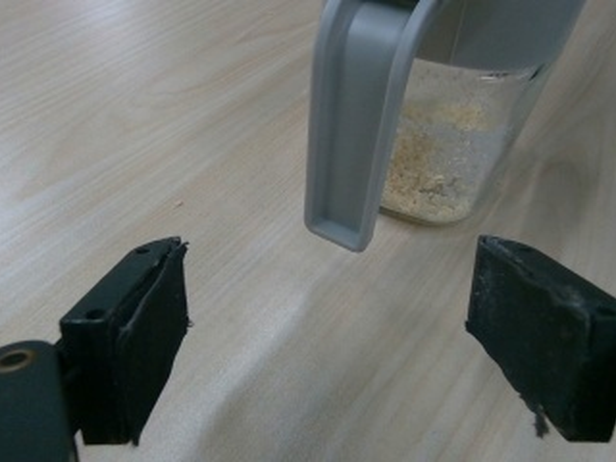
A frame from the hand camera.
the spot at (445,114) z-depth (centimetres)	13
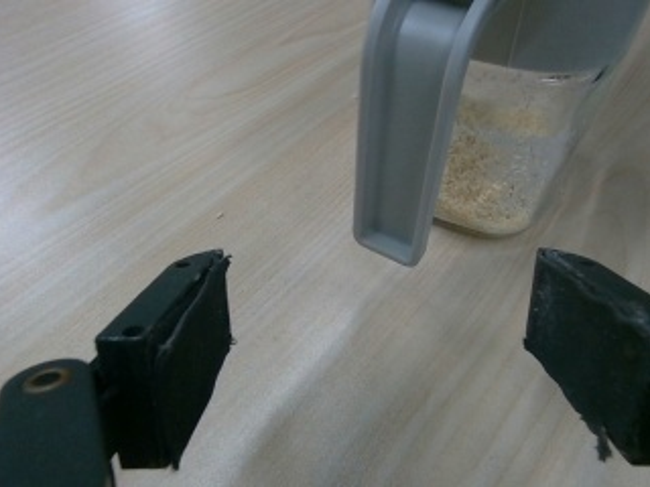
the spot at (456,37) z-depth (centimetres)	9
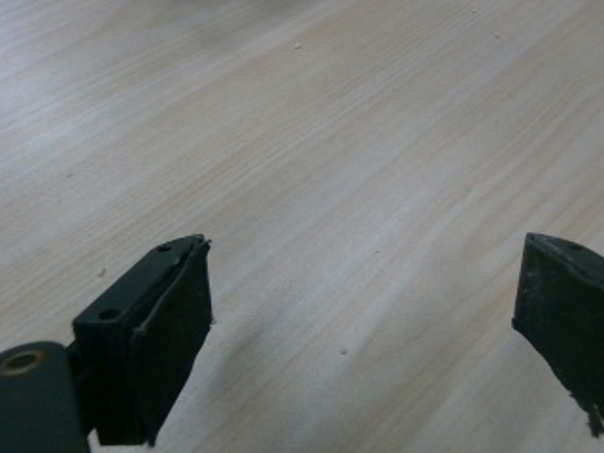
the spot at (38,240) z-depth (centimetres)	15
